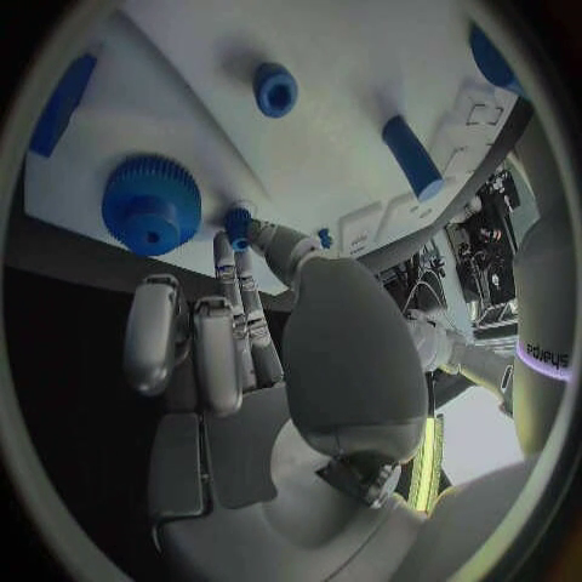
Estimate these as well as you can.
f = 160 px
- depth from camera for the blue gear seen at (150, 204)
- It's 6.0 centimetres away.
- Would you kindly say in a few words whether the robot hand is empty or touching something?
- Touching a small blue part
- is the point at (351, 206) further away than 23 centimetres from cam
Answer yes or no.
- No
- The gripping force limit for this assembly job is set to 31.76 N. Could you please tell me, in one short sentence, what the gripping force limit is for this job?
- The gripping force limit is 31.76 N.
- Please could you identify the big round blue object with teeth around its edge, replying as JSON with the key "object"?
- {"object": "gear"}
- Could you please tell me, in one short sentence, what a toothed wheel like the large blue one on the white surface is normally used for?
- It is normally used to pass turning motion to another toothed part.
